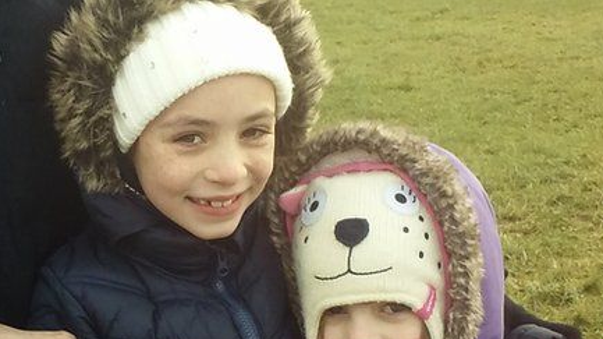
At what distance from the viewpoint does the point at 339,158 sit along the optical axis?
159cm

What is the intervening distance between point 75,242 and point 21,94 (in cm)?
21

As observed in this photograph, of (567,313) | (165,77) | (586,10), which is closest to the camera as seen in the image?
(165,77)

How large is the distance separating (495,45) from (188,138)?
5.47 metres

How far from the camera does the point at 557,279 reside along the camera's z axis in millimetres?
3586

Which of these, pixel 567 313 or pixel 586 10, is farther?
pixel 586 10

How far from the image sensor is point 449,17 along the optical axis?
7.63 meters

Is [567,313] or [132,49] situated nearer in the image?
[132,49]

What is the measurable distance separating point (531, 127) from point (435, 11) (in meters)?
2.84

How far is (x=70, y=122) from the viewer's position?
4.82ft

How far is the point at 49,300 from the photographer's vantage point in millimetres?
1475

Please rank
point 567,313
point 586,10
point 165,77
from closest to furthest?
1. point 165,77
2. point 567,313
3. point 586,10

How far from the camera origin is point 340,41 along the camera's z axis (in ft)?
22.8

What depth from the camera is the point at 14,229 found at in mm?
1478

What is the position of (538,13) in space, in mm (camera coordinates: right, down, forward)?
(1530, -1015, 7628)

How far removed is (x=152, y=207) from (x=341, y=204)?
0.25 meters

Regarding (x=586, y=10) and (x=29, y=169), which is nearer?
(x=29, y=169)

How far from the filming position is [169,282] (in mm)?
1491

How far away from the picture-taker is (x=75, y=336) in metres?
1.45

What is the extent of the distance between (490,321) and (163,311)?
1.42ft

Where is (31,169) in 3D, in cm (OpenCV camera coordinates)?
(-35, 0, 150)

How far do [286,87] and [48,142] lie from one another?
326 mm

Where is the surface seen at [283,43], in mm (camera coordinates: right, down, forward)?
(-25, -171, 1578)
